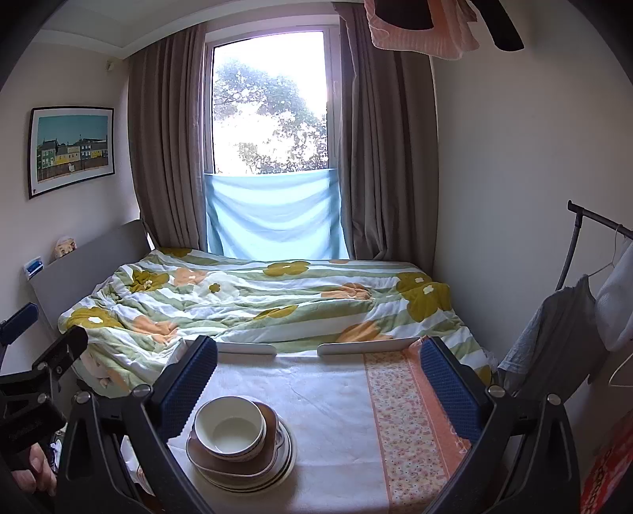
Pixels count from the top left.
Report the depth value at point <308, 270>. 1.37 m
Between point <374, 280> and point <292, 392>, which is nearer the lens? point <292, 392>
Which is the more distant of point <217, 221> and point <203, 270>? point <217, 221>
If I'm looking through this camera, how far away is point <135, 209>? 1.46 m
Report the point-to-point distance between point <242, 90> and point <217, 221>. 1.03 m
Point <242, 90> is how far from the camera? 1.36 m
